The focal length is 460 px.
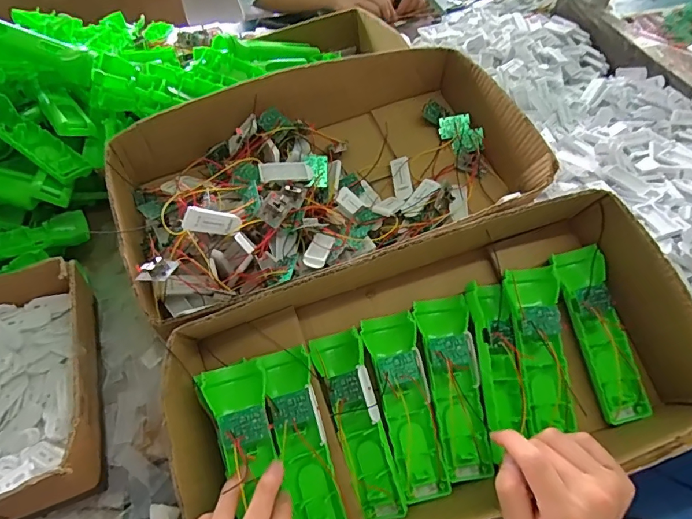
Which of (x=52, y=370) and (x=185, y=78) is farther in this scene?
(x=185, y=78)

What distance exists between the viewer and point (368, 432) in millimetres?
404

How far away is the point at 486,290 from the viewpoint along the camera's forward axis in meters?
0.459

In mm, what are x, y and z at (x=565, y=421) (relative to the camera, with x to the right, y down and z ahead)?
(195, 144, 423)

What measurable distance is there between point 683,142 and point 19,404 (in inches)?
33.11

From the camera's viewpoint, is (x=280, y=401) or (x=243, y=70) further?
(x=243, y=70)

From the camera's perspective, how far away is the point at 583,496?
1.046 ft

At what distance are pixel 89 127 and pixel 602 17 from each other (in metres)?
0.841

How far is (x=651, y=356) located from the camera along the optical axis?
453mm

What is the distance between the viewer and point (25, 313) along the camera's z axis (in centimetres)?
45.5

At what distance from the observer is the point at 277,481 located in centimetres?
34.4

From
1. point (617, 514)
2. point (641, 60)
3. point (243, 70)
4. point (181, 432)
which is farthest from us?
point (641, 60)

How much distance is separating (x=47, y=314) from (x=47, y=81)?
0.313 metres

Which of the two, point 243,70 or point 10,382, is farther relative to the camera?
point 243,70

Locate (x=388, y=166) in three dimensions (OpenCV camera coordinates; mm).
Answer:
(49, -109, 548)

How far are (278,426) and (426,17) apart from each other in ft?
3.044

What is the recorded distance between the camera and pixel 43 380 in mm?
428

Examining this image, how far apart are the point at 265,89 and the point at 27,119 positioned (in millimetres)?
285

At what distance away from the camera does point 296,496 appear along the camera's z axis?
0.388 m

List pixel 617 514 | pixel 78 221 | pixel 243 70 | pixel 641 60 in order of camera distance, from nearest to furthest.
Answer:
1. pixel 617 514
2. pixel 78 221
3. pixel 243 70
4. pixel 641 60

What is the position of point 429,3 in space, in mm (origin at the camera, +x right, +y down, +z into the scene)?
(178, -552, 1011)

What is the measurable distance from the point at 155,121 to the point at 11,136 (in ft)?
0.579

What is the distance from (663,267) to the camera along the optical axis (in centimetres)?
41.3
